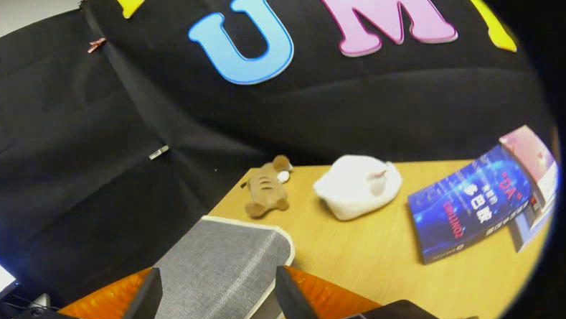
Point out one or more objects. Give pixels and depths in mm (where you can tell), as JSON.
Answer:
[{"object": "wooden table", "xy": [386, 267], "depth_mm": 350}, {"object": "small brown plush toy", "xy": [267, 190], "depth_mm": 638}, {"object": "white plush toy", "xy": [357, 185], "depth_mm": 452}, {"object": "blue book", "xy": [466, 204]}]

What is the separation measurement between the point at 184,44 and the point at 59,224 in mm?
953

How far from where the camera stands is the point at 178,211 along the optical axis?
1.006 metres

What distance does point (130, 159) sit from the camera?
88.3cm

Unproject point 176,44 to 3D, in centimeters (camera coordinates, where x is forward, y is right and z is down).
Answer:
(72.5, -36.4, -50.9)

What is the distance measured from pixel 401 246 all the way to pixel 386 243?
0.110ft

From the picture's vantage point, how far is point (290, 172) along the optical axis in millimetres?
798

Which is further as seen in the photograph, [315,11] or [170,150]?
[170,150]

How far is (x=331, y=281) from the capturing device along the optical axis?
0.371 metres

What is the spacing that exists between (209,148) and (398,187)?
0.811 meters

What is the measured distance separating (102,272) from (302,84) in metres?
1.139

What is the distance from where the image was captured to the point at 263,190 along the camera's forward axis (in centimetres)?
64.2

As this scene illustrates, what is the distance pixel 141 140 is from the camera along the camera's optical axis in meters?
0.942

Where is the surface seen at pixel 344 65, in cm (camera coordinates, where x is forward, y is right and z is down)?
(57.9, 18.1, -28.5)

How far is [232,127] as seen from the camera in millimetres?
906

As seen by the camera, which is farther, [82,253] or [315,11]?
[82,253]

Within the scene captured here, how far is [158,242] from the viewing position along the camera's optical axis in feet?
2.951
